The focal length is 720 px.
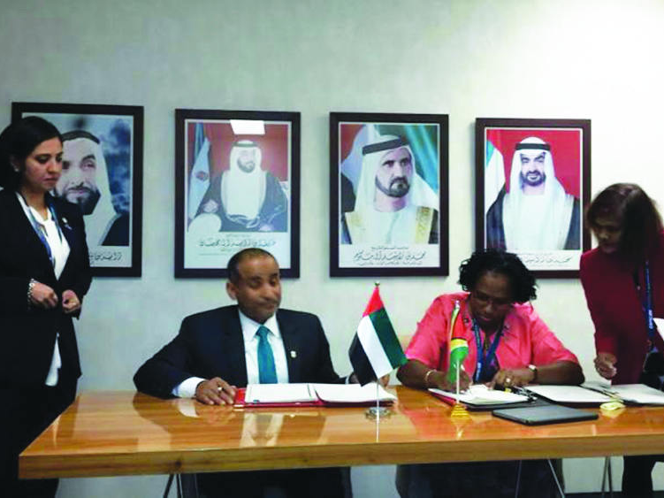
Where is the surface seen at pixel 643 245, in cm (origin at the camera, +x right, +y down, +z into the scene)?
(106, -1, 242)

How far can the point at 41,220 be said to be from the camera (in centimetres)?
259

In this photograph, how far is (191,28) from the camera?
350cm

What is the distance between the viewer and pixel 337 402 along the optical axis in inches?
79.8

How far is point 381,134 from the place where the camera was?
3524mm

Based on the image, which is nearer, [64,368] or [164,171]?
[64,368]

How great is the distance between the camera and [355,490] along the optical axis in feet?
11.5

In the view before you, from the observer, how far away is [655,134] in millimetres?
3676

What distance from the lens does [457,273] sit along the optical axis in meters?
3.58

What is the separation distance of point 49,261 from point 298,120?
4.67 feet

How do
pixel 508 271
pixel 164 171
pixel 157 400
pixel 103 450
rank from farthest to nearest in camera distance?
1. pixel 164 171
2. pixel 508 271
3. pixel 157 400
4. pixel 103 450

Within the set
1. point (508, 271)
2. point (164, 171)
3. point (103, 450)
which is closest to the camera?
point (103, 450)

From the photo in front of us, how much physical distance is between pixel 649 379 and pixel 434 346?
0.77 m

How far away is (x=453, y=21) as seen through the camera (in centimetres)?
360

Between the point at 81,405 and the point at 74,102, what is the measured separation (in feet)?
5.94

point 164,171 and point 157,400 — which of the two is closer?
point 157,400

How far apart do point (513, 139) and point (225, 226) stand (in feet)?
4.88

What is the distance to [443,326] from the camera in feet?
8.62

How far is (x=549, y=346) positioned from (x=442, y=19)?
183 cm

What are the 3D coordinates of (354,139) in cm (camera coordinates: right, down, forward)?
(11, -53, 351)

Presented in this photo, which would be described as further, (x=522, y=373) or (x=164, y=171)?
(x=164, y=171)

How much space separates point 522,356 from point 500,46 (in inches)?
69.8

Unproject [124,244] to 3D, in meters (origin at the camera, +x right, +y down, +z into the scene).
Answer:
(-0.97, -0.02, 3.42)
